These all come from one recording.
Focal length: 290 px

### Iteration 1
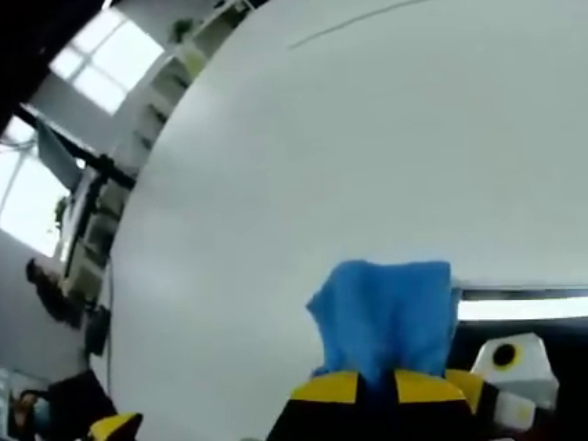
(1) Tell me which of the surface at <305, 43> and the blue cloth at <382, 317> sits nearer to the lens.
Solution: Depth-wise, of the surface at <305, 43> and the blue cloth at <382, 317>, the nearer is the blue cloth at <382, 317>.

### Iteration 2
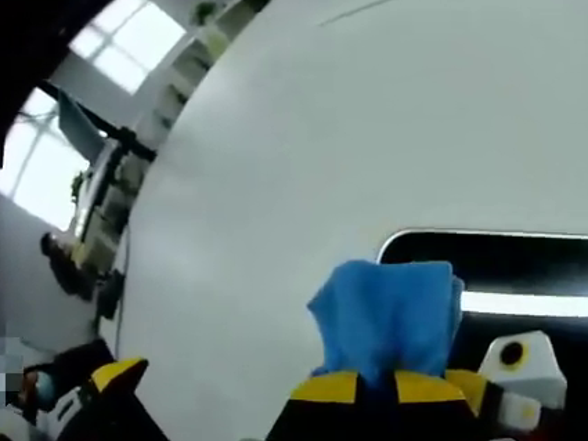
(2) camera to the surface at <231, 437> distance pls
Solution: The surface at <231, 437> has a depth from the camera of 173 mm.

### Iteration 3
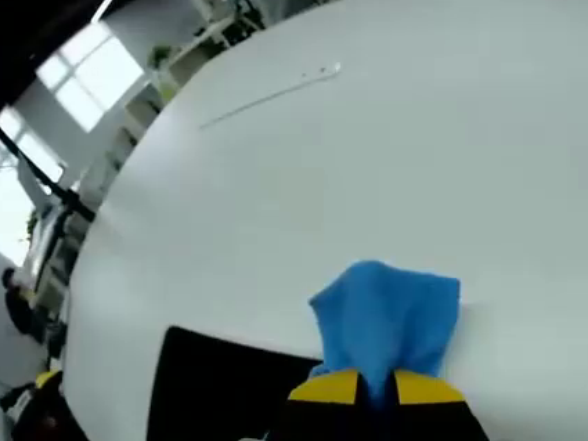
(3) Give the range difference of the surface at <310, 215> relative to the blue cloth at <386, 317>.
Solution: The distance from the camera to the surface at <310, 215> exceeds that to the blue cloth at <386, 317> by 139 mm.

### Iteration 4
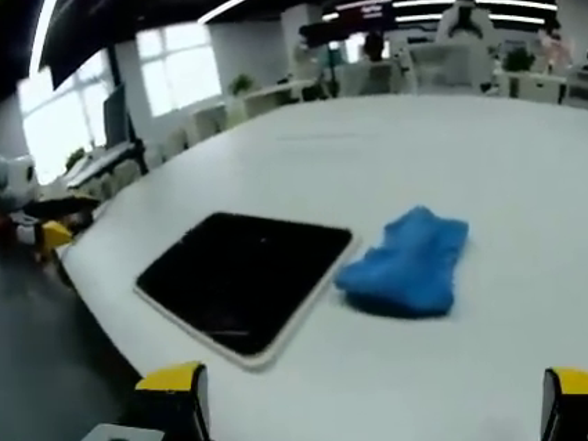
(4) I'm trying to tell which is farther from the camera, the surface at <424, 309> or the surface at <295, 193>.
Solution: Given the surface at <424, 309> and the surface at <295, 193>, the farther one from the lens is the surface at <295, 193>.
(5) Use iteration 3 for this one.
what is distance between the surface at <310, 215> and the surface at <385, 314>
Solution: The vector from the surface at <310, 215> to the surface at <385, 314> has a length of 146 mm.
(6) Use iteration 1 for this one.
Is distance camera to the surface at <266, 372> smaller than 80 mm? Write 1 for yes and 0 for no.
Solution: 0
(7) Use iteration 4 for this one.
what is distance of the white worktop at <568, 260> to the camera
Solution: From the lens, the white worktop at <568, 260> is about 165 mm away.
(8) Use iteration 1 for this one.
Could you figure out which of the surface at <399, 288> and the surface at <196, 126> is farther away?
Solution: Seen from the camera, of the surface at <399, 288> and the surface at <196, 126> the further one is the surface at <196, 126>.
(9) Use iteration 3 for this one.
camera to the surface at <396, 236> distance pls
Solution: The scene depth at the surface at <396, 236> is 190 mm.
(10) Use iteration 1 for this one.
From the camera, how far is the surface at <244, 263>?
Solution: The range from the camera to the surface at <244, 263> is 231 mm.
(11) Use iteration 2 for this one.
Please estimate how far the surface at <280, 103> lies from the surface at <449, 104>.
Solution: The actual distance between the surface at <280, 103> and the surface at <449, 104> is close to 205 mm.
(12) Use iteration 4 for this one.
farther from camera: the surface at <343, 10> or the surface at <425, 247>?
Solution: Comparing the surface at <425, 247> and the surface at <343, 10>, the more distant object is the surface at <343, 10>.
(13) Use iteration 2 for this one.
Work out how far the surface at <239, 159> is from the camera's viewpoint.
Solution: From where the picture was taken, the surface at <239, 159> is about 321 mm away.
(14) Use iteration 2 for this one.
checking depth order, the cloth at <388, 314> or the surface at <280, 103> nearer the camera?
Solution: Measured from the camera, the closer of the cloth at <388, 314> and the surface at <280, 103> is the cloth at <388, 314>.
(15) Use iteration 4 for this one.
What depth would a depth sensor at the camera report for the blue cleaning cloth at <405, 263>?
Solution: In camera coordinates, the blue cleaning cloth at <405, 263> has a depth of 194 mm.
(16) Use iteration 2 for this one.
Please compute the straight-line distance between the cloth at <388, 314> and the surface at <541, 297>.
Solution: Between the cloth at <388, 314> and the surface at <541, 297>, the distance is 70 mm.
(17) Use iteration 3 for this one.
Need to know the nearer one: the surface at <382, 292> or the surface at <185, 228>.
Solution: Between the surface at <382, 292> and the surface at <185, 228>, the one that comes first in depth is the surface at <382, 292>.
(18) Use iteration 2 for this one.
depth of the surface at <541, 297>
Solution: The estimated depth of the surface at <541, 297> from the camera is 87 mm.
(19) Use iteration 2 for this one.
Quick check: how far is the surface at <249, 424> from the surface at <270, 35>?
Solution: Measured in 3D, the distance from the surface at <249, 424> to the surface at <270, 35> is 654 mm.
